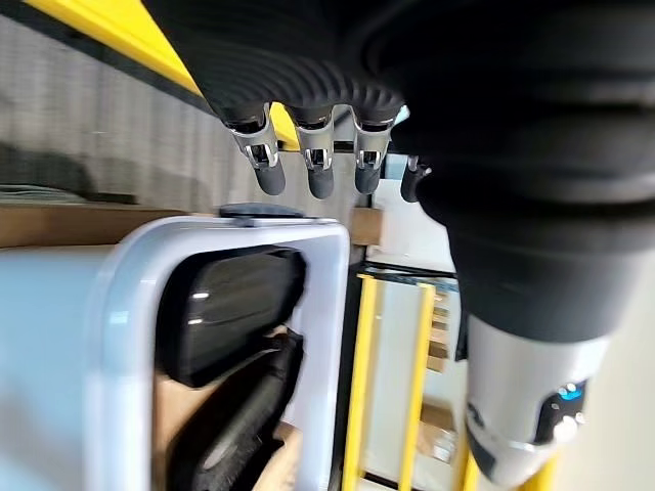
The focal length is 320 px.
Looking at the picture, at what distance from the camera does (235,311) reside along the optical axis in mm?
372

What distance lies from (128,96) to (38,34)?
150 millimetres

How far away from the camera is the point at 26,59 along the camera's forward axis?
469 mm

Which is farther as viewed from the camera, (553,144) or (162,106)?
(162,106)

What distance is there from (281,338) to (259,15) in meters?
0.43

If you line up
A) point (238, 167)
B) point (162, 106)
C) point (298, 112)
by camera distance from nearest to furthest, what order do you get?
1. point (298, 112)
2. point (162, 106)
3. point (238, 167)

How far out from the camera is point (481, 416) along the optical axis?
80mm

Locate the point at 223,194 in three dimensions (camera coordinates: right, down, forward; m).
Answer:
(-0.302, -0.190, 0.877)

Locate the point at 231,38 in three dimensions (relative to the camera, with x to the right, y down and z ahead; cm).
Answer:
(-2.1, -4.7, 6.7)

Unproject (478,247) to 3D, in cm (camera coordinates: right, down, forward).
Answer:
(2.8, -0.3, 6.2)

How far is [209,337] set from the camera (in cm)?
33.2

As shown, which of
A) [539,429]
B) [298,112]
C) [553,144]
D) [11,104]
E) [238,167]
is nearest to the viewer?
[553,144]

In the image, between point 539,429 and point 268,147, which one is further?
point 268,147

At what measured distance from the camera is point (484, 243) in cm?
6.1

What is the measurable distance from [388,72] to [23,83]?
2.188 feet

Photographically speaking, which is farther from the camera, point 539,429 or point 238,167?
point 238,167

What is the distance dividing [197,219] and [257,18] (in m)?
0.20

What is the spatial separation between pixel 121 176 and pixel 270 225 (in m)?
0.48

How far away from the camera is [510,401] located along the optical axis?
72 millimetres

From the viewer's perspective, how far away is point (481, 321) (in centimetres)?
7.0

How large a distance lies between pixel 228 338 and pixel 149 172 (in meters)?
0.50

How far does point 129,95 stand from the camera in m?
0.61

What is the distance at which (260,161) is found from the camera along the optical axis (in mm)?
161
